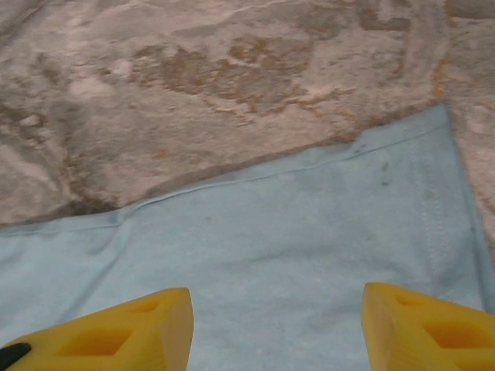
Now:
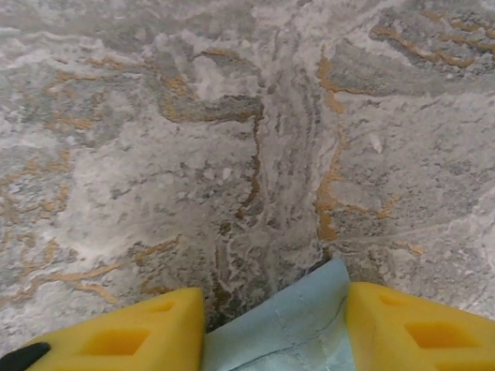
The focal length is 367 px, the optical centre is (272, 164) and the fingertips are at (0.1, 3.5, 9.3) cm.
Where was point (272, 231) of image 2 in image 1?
[406, 89]
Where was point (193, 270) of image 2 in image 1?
[361, 105]
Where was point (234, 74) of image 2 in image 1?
[398, 7]
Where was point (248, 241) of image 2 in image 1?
[392, 92]
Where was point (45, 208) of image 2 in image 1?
[297, 68]
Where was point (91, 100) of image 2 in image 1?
[328, 19]
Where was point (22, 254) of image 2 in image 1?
[283, 89]
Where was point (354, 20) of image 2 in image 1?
out of view
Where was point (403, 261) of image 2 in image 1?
[480, 113]
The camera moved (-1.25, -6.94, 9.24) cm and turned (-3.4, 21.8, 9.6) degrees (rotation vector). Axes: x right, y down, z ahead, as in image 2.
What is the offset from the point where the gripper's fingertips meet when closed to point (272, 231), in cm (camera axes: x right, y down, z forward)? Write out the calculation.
In image 1: (406, 89)
Lens distortion: small
With the camera's turn undone = (406, 89) rotated by (3.4, -21.8, -9.6) degrees = (247, 62)
Disparity in y = 62 - 231 = -169 px
Pixels from centre = 62 - 164 = -102 px
Depth = (focal length × move down - pixels from centre × move ahead) / disparity = (367 × (-6.94) - (-102) × 9.24) / (-169) = (-2546.98 - (-942.48)) / (-169) = -1604.5 / (-169) = 9.5 cm
Right of the camera = (x - centre x) × depth / focal length = (272 - 272) × 9.5 / 367 = 0.0 cm
Down from the camera = (y - centre y) × depth / focal length = (231 - 164) × 9.5 / 367 = 1.7 cm
Offset = (right, down, depth) - fingertips = (0.0, 1.7, 9.5) - (0.1, 3.5, 9.3) = (-0.1, -1.8, 0.2) cm
Between the fingers? maybe
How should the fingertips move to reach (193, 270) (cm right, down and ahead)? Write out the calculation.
In image 1: (361, 105)
Lens distortion: small
With the camera's turn undone = (361, 105) rotated by (3.4, -21.8, -9.6) degrees = (207, 81)
Disparity in y = 81 - 270 = -189 px
Pixels from centre = 81 - 164 = -83 px
Depth = (focal length × move down - pixels from centre × move ahead) / disparity = (367 × (-6.94) - (-83) × 9.24) / (-189) = (-2546.98 - (-766.92)) / (-189) = -1780.06 / (-189) = 9.4 cm
Right of the camera = (x - centre x) × depth / focal length = (193 - 272) × 9.4 / 367 = -2.0 cm
Down from the camera = (y - centre y) × depth / focal length = (270 - 164) × 9.4 / 367 = 2.7 cm
Offset = (right, down, depth) - fingertips = (-2.0, 2.7, 9.4) - (0.1, 3.5, 9.3) = (-2.1, -0.8, 0.1) cm
Between the fingers? maybe
